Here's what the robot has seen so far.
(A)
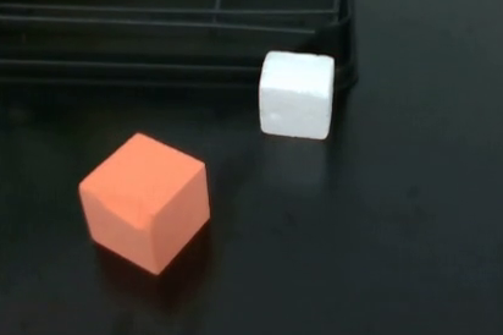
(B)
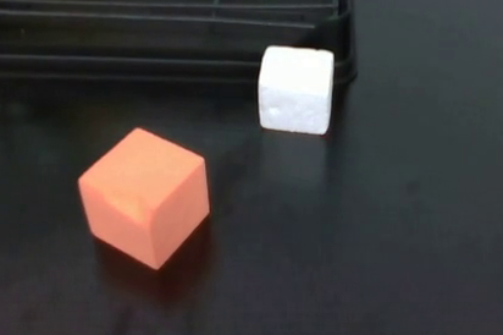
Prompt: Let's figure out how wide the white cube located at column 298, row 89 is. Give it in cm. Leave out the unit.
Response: 3.2

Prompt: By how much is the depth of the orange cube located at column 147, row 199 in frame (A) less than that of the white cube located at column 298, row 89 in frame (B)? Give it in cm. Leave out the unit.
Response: 5.7

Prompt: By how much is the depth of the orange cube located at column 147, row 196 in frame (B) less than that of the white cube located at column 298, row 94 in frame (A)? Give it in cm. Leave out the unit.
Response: 5.9

